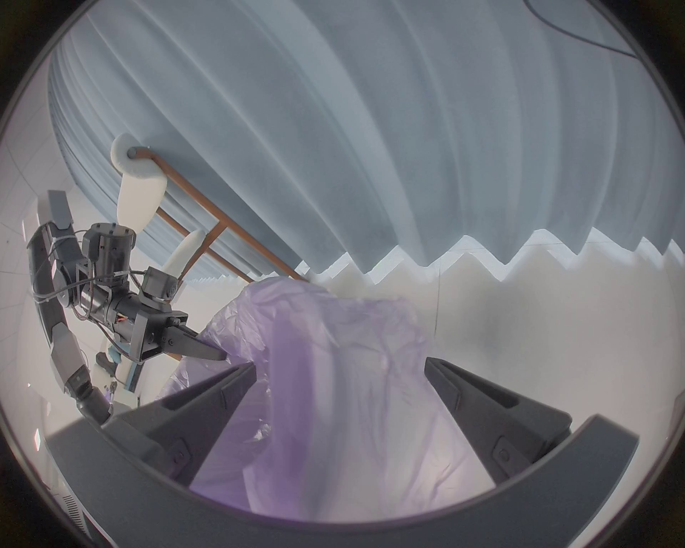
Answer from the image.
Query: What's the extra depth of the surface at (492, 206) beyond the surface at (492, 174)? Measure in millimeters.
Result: It's 49 mm farther away.
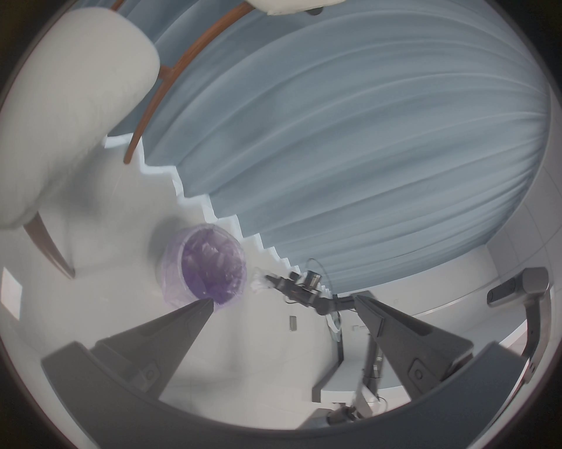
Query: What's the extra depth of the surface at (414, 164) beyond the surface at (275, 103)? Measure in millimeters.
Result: It's 101 mm farther away.
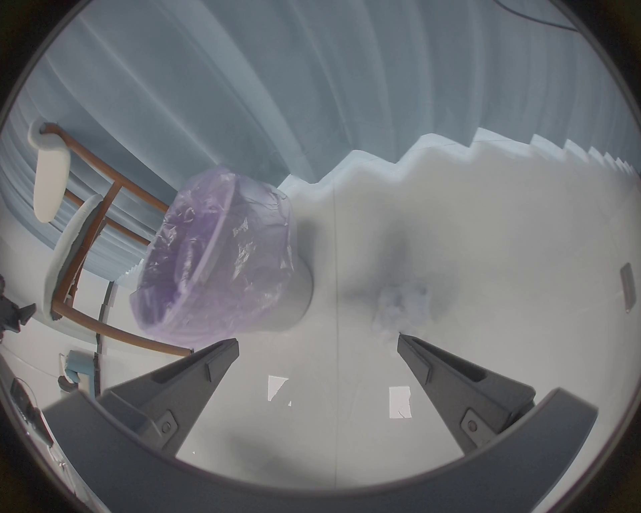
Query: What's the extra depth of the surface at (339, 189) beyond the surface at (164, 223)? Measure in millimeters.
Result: It's 192 mm farther away.
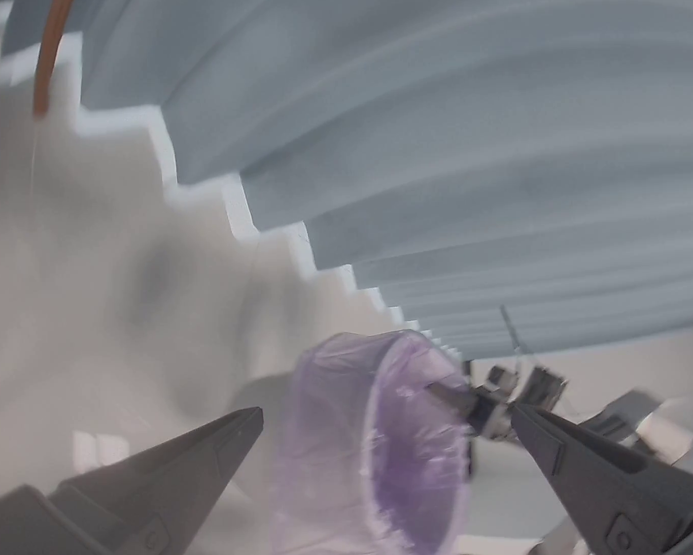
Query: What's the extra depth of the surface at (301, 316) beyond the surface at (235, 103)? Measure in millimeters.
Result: It's 369 mm farther away.
